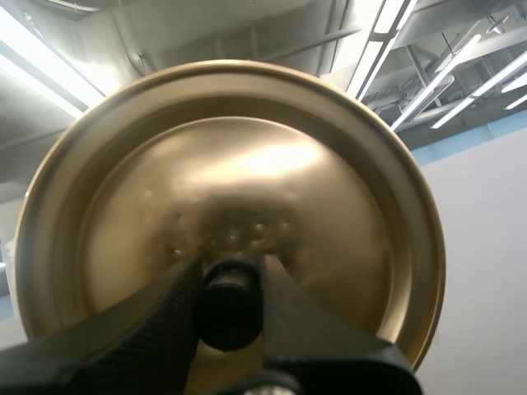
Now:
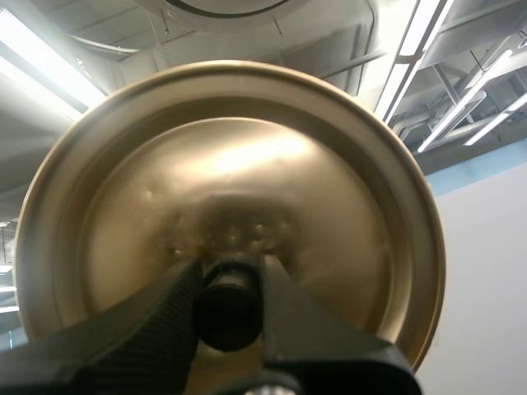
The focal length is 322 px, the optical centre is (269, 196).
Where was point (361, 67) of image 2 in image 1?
[335, 42]
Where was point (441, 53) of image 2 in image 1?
[414, 34]
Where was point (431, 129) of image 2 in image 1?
[401, 111]
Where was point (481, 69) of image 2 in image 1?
[451, 52]
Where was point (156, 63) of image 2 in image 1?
[118, 25]
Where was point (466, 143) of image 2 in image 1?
[433, 126]
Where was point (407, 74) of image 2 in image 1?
[380, 53]
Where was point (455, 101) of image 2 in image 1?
[425, 84]
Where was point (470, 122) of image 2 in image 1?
[438, 105]
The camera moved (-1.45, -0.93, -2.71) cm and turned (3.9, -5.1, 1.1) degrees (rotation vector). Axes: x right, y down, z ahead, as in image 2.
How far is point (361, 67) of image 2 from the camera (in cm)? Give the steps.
Match in image 1: (335, 42)
Lens distortion: small
With the camera's turn undone = (335, 42) rotated by (-3.9, 5.1, -1.1) degrees = (360, 64)
Parallax in y = 64 - 67 = -3 px, too small to triangulate
Estimated depth ≈ 244.1 cm
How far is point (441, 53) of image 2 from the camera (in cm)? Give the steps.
Match in image 1: (414, 34)
Lens distortion: small
With the camera's turn undone = (414, 34) rotated by (-3.9, 5.1, -1.1) degrees = (442, 51)
Parallax in y = 51 - 53 = -2 px, too small to triangulate
Estimated depth ≈ 271.0 cm
